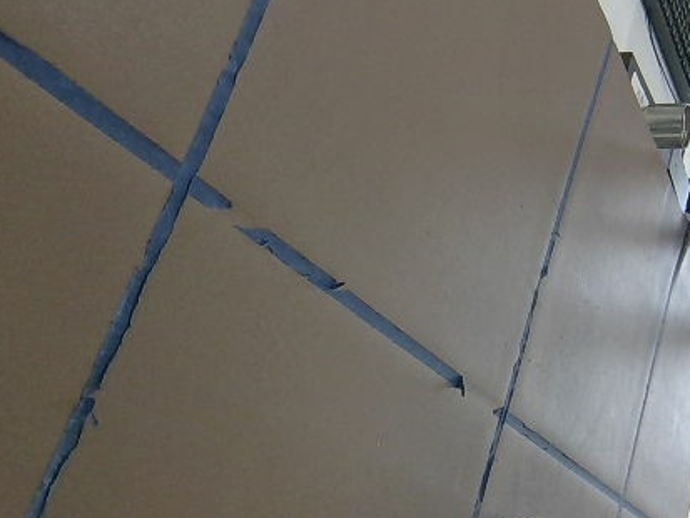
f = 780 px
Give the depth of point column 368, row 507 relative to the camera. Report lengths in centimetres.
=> 51
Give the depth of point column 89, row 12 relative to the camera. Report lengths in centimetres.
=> 32
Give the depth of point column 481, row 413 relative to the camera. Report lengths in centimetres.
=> 62
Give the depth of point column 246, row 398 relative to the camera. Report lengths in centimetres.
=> 41
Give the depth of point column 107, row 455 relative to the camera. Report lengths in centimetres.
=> 35
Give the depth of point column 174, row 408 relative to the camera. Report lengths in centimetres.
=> 37
